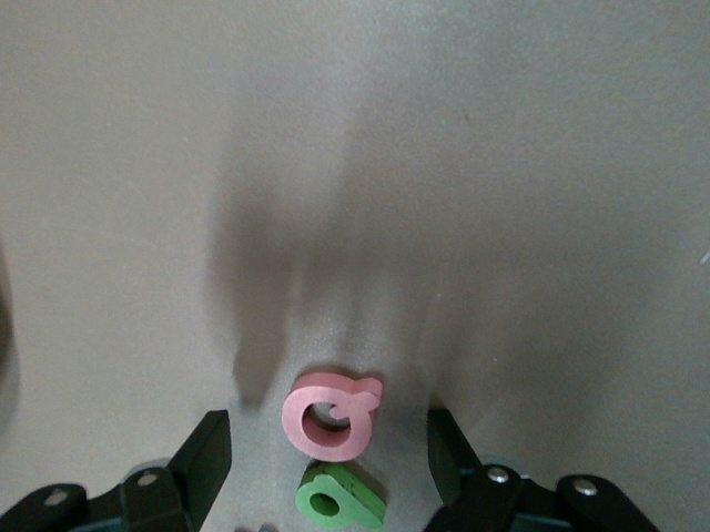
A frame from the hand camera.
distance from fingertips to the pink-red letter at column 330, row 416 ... 12 mm
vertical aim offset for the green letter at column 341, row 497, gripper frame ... down: 23 mm
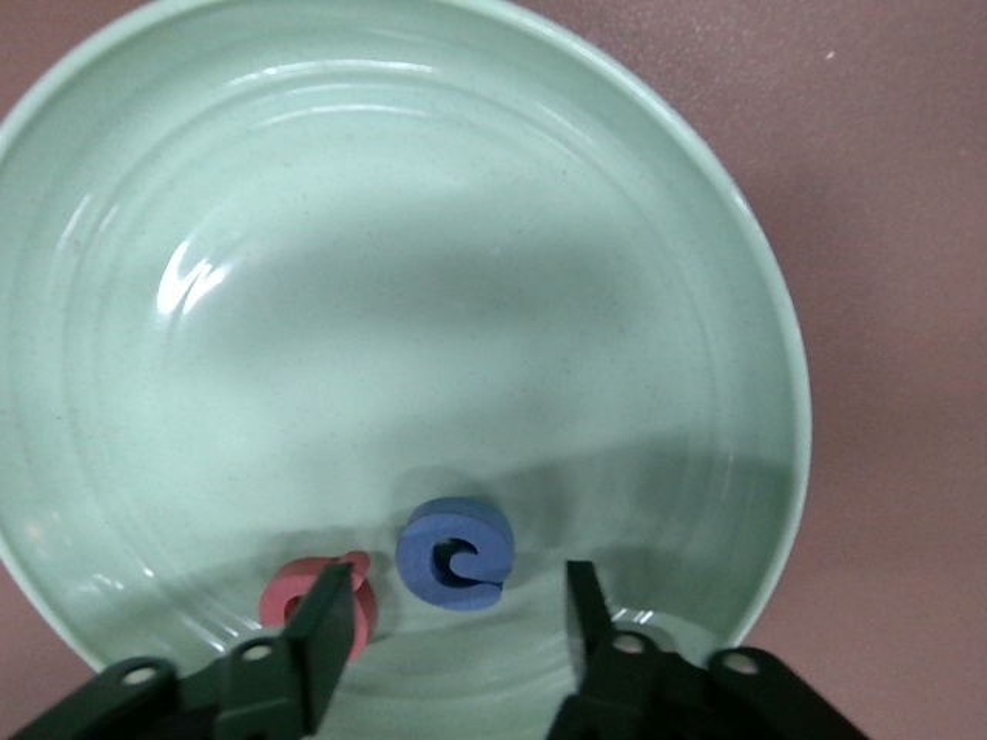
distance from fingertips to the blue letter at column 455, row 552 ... 12 mm
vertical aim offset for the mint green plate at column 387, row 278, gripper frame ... up: 84 mm
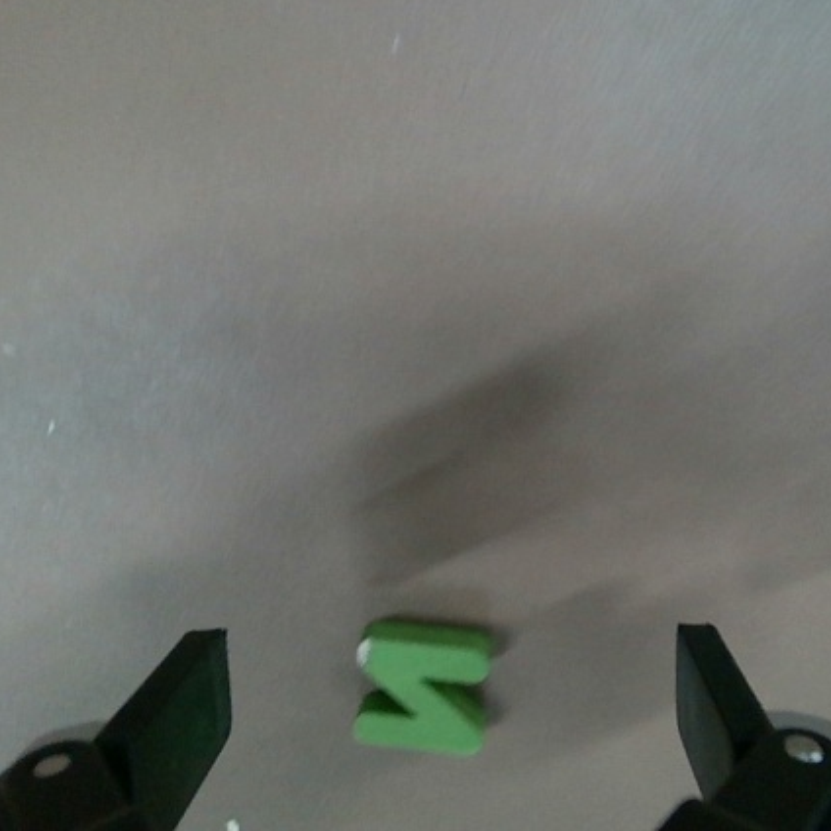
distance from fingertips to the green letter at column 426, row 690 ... 25 mm
